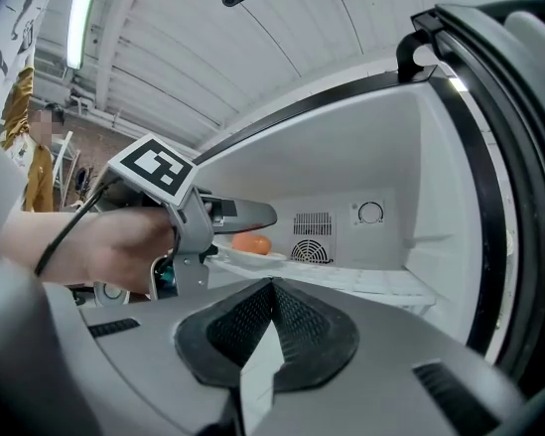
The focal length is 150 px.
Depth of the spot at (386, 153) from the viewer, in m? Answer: 0.141 m
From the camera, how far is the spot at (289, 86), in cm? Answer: 135.6 cm
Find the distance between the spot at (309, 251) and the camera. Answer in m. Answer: 0.301 m
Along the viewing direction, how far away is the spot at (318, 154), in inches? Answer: 6.7 in
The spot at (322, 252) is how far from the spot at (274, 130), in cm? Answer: 23.8 cm
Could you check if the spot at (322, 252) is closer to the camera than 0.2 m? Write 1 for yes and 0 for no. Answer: 0
